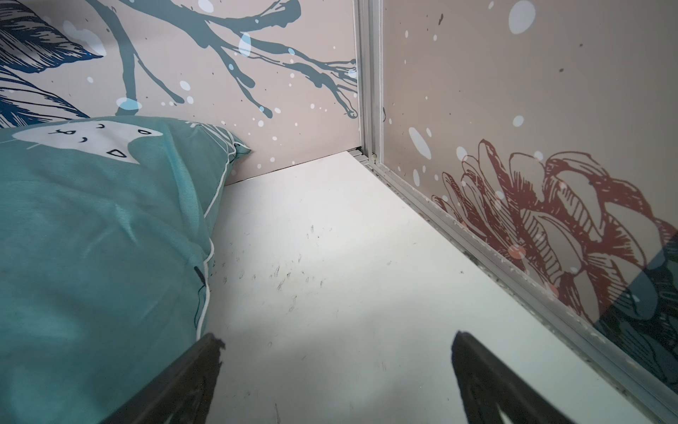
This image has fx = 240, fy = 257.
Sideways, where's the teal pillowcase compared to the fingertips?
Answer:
6.2 in to the left.
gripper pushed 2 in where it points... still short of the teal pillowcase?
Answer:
Yes.
